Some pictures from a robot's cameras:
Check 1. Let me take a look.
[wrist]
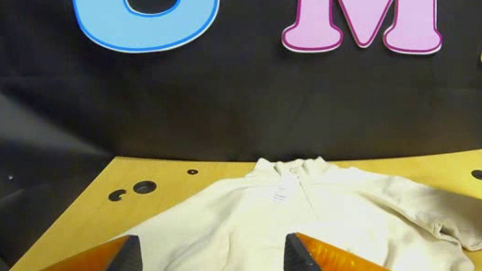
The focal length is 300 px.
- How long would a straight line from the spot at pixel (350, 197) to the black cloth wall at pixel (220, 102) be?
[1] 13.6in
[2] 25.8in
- [1]
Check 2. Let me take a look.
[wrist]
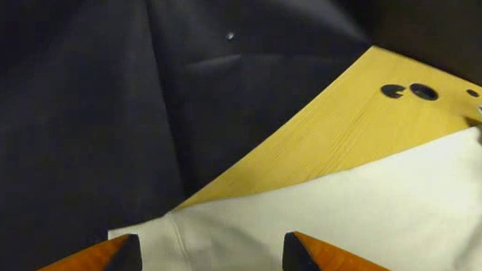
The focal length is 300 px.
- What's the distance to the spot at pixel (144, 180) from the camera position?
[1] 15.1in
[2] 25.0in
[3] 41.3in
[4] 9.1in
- [2]
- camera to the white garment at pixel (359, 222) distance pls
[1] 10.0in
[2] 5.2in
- [1]
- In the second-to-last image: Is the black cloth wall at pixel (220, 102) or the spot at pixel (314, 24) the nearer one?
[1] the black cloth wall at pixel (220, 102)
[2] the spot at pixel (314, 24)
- [2]
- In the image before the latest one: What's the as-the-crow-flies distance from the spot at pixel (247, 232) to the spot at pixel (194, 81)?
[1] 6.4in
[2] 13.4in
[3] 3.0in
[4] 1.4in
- [2]
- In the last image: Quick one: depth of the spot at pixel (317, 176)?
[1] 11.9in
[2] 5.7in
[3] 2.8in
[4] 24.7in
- [1]
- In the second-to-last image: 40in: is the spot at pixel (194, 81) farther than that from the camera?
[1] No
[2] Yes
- [1]
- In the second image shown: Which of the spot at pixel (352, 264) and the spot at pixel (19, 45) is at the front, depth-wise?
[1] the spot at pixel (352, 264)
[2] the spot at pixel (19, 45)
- [1]
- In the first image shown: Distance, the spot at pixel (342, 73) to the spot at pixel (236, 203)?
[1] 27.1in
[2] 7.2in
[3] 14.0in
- [3]
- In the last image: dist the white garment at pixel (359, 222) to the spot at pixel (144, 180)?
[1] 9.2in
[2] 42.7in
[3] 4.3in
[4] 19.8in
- [4]
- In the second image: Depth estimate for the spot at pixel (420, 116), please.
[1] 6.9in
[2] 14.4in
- [2]
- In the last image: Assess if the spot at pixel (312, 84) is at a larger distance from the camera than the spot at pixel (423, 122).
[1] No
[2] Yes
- [2]
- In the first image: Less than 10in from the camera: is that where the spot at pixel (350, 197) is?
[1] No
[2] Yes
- [1]
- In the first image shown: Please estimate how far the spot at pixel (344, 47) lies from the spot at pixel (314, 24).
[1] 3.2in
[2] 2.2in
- [1]
